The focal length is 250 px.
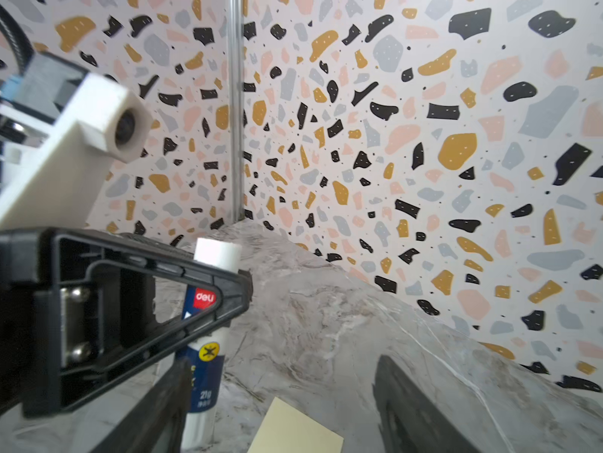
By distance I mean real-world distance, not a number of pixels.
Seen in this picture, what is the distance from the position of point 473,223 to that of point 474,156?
11.9 cm

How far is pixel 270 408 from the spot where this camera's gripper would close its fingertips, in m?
0.354

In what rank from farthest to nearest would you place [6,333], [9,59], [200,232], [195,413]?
[200,232] > [9,59] > [195,413] > [6,333]

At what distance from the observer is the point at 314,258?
0.716 m

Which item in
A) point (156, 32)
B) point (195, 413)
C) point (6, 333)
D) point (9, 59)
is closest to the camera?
point (6, 333)

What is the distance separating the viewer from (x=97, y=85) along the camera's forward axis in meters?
0.112

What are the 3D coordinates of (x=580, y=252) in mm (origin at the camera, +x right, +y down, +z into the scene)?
(443, 39, 440)

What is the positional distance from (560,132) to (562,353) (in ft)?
1.192

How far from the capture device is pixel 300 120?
662 mm

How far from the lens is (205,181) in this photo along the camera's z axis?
2.513ft

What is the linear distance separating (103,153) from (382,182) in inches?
21.68

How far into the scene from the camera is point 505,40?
1.366ft

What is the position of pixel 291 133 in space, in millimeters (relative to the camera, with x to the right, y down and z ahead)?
(-32, -237, 692)

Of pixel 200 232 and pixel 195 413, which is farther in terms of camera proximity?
pixel 200 232

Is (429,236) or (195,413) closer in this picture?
(195,413)

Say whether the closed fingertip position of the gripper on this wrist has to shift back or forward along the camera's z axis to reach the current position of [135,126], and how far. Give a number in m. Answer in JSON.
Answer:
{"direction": "forward", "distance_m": 0.040}

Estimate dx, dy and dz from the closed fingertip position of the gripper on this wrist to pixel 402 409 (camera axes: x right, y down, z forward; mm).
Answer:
(37, -1, -19)

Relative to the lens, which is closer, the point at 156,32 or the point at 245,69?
the point at 156,32

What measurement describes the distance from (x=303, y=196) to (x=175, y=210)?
1.221ft

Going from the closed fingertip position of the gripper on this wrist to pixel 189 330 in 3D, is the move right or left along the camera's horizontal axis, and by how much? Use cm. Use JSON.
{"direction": "left", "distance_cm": 4.3}

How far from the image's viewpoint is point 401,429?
0.259ft

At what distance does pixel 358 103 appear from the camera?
0.568 meters

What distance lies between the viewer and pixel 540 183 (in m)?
0.442

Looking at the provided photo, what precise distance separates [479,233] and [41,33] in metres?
0.867

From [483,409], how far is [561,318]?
21.1 centimetres

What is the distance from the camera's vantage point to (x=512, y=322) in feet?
1.722

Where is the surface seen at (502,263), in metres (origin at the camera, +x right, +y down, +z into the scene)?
(0.375, 0.064, 0.507)
